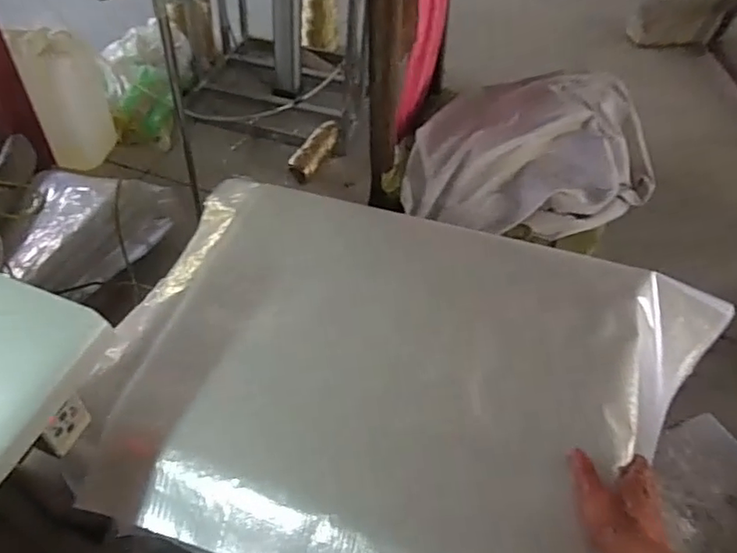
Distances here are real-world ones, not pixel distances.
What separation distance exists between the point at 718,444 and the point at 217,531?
1042mm

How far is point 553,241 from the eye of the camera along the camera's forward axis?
107.3 cm

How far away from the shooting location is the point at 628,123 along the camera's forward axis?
112.0cm

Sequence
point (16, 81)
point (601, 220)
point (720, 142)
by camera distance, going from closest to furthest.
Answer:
point (601, 220) → point (16, 81) → point (720, 142)

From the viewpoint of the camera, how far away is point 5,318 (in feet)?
1.575

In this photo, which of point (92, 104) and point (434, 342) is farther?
point (92, 104)

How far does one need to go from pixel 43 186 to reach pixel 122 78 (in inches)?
22.84

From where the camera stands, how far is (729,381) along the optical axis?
163.1 centimetres

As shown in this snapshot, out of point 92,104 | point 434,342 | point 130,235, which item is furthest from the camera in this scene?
point 92,104

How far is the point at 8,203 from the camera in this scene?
1324 mm

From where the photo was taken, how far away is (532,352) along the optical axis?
70.9 centimetres

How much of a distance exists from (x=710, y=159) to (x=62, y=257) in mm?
1934

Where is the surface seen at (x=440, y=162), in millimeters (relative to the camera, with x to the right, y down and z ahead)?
(132, -214, 1100)

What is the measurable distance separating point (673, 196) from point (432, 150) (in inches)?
49.12

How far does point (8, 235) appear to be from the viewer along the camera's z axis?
4.080 feet

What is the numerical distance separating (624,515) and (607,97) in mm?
848

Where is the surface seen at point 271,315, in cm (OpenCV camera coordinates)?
(-13.8, 5.5, 77.5)

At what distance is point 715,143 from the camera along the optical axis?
197.6cm

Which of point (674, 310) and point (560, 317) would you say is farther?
point (674, 310)

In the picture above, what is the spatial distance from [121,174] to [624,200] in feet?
4.626

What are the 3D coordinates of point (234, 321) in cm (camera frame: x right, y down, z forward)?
(-18.7, 6.3, 76.1)

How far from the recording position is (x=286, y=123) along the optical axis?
6.052 feet

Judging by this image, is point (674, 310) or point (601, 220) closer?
point (674, 310)
